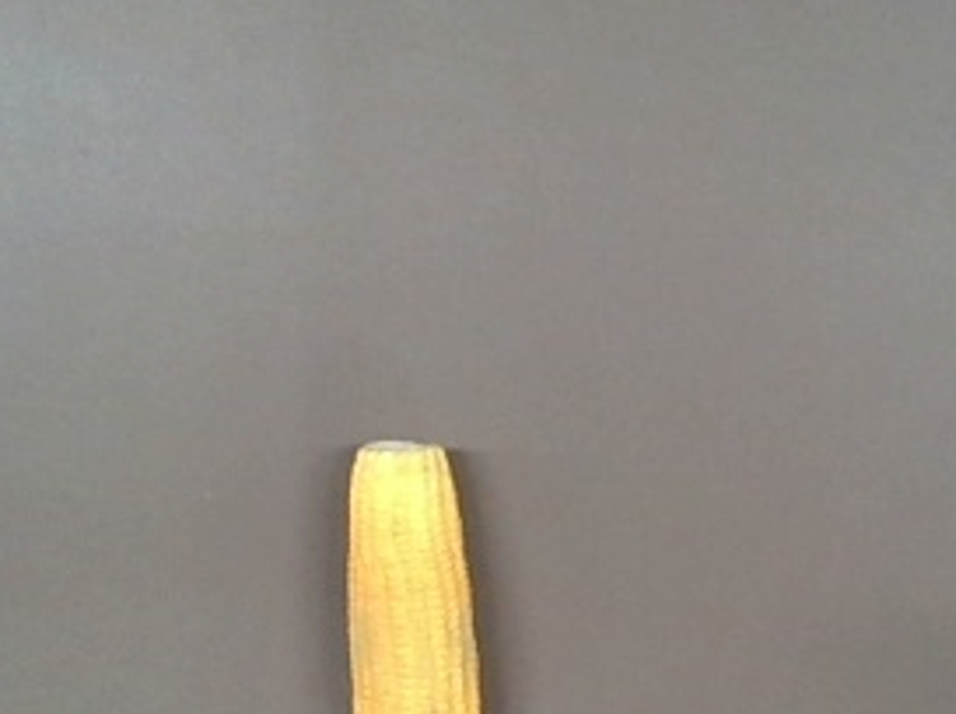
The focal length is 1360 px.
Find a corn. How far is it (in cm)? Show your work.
Position in the image: (414, 649)
Edges: (352, 638), (474, 631)
Size in the image = sqrt((474 - 352)^2 + (638 - 631)^2) = 122 px
Actual size: about 4.7 cm
Depth = focal length * actual size / size in the image = 1360 * 4.7 / 122 = 52.4 cm
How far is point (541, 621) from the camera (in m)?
0.562
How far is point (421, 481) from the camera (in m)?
0.522
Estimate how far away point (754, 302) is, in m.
0.541
